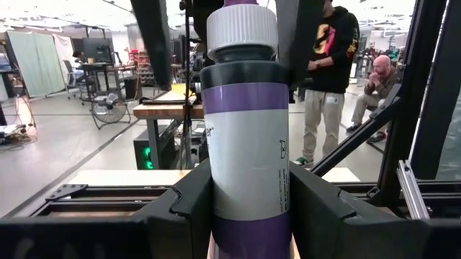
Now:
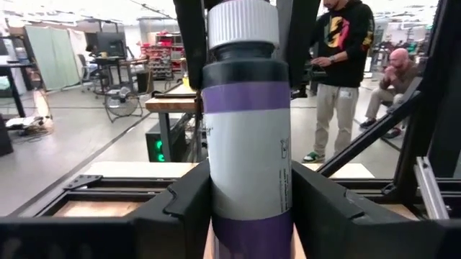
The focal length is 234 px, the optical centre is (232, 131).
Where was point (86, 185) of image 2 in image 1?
[69, 195]
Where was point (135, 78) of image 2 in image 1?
[122, 84]
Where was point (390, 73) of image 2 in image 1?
[374, 78]
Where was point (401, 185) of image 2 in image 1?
[385, 188]
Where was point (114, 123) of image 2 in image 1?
[101, 130]
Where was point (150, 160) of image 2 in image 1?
[138, 168]
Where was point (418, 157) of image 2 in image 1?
[400, 161]
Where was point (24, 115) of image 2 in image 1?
[5, 123]
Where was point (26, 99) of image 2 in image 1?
[7, 106]
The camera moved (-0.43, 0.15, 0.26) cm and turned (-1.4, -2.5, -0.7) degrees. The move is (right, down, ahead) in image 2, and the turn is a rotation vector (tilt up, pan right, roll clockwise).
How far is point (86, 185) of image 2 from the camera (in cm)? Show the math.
Match in image 1: (69, 195)
Lens distortion: small
Corrected for the turn = (69, 195) rotated by (1.4, 2.5, 0.7) degrees = (84, 185)
Parallax in x = 84 - 86 = -2 px, too small to triangulate
Estimated depth ≈ 55.3 cm
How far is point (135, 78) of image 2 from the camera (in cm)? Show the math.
Match in image 1: (122, 84)
Lens distortion: small
Corrected for the turn = (122, 84) rotated by (1.4, 2.5, 0.7) degrees = (134, 78)
Parallax in x = 134 - 135 = -1 px, too small to triangulate
Estimated depth ≈ 512.5 cm
